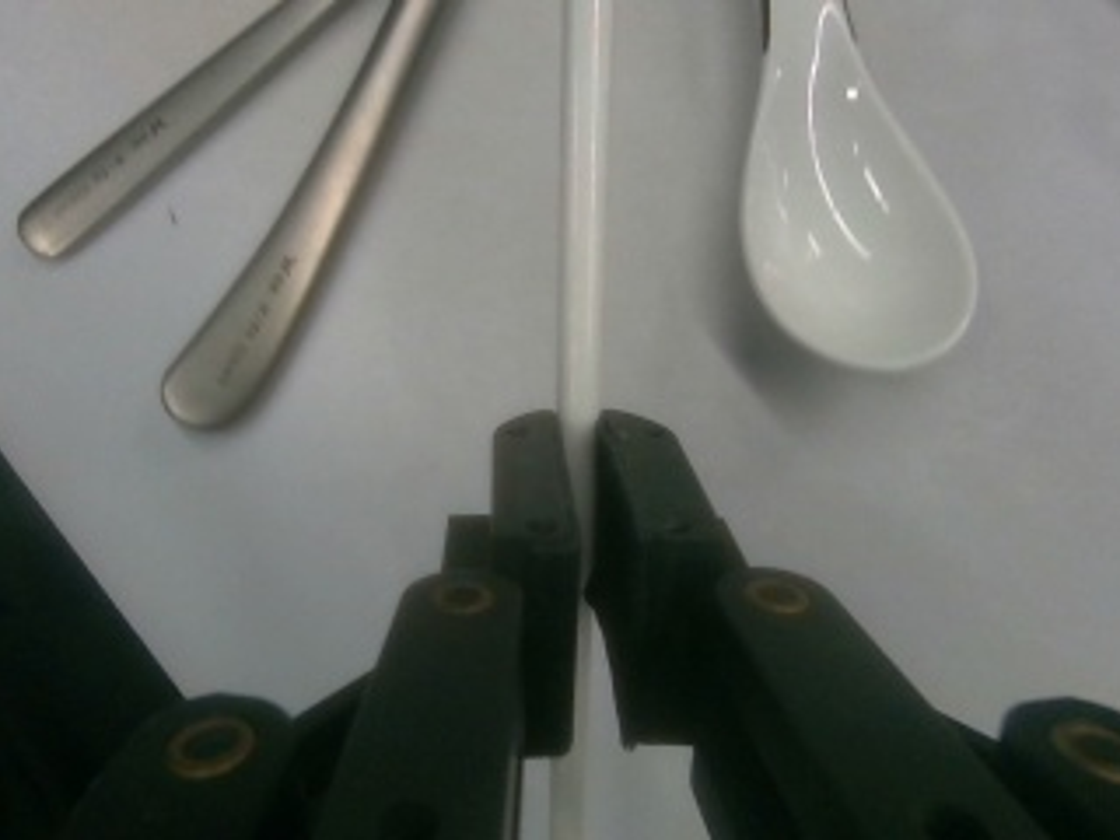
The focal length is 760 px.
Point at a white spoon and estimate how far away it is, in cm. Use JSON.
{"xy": [859, 253], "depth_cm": 14.3}
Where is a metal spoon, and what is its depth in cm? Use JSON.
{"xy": [225, 362], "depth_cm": 15.3}
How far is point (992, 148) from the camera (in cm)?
16.1
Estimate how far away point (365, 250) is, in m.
0.159
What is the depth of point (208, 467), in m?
0.157
